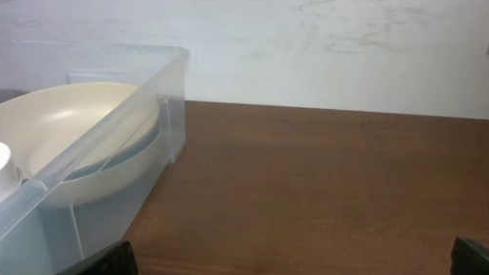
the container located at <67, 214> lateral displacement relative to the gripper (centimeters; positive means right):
-15.5
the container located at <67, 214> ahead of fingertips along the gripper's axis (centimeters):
10.5
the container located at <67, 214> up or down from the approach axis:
down
